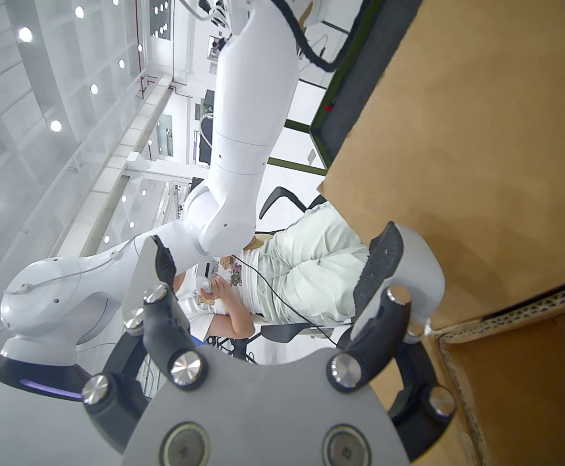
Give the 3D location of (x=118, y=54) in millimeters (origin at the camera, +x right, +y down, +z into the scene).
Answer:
(-3675, -4072, 4726)

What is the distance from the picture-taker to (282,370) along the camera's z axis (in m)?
0.057

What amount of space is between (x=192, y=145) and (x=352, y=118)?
6273 millimetres

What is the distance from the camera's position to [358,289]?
0.314ft

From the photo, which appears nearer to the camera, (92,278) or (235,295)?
(92,278)

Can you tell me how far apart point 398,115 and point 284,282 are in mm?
716

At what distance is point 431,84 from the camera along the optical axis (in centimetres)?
8.6

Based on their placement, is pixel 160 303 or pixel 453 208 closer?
pixel 160 303

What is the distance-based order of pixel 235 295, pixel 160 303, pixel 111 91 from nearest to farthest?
pixel 160 303, pixel 235 295, pixel 111 91

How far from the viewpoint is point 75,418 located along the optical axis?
8.23 inches

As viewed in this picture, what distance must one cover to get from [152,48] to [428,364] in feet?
24.539

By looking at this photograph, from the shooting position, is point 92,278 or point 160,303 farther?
point 92,278

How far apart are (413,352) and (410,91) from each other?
11.2 centimetres

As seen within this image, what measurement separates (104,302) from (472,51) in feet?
1.476

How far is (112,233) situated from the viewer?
4.327 m

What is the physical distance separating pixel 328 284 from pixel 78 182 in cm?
584.4

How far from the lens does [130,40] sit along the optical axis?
4920mm

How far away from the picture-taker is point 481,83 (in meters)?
0.074

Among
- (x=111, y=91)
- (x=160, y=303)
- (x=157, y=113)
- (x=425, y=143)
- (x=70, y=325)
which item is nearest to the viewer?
(x=160, y=303)

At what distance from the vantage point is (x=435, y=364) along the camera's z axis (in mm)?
111

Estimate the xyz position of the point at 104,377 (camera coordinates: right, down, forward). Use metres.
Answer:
(-0.052, 0.048, 0.062)

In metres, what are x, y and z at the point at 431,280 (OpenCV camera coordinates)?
(0.059, 0.021, 0.075)

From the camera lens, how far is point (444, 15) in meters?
0.072
